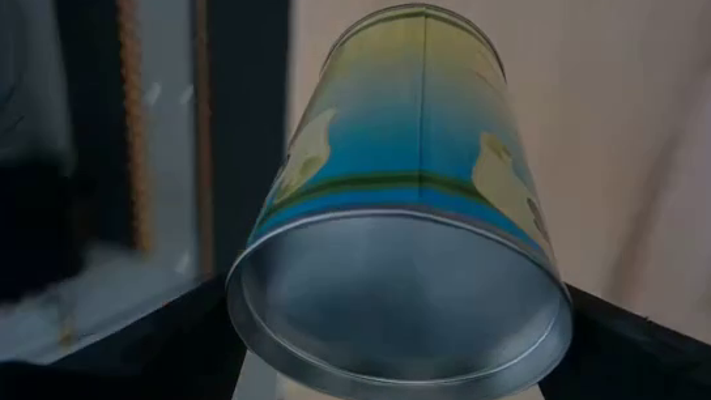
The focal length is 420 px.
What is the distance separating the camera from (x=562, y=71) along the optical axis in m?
0.329

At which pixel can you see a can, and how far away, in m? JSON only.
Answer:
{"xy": [409, 201], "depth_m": 0.075}

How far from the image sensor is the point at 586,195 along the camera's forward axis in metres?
0.341

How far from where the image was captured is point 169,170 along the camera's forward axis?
1734 millimetres

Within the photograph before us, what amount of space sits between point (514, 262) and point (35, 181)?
236.6 centimetres

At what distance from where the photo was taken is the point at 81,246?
6.906ft

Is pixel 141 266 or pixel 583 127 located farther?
pixel 141 266

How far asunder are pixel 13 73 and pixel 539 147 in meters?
2.447

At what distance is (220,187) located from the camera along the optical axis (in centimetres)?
163.2

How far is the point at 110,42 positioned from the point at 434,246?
200.2 centimetres

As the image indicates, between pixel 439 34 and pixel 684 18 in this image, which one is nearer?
pixel 439 34

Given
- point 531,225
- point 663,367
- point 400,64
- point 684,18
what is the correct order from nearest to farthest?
point 663,367
point 531,225
point 400,64
point 684,18

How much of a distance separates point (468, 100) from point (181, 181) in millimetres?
1777

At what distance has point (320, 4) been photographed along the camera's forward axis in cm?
24.5

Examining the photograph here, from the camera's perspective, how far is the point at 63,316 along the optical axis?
2.152 metres

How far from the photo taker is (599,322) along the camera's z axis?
2.95 inches

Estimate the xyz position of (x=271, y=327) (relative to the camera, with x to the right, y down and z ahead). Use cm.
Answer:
(-2.1, 3.2, 10.4)

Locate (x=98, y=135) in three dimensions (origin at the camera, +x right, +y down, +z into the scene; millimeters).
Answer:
(-1135, -285, 1865)
